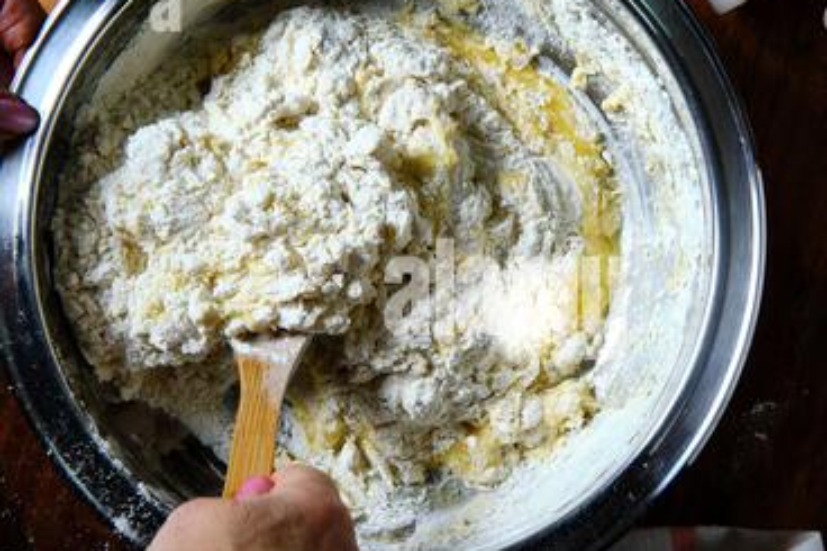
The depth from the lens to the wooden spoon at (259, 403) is 72.8 centimeters.
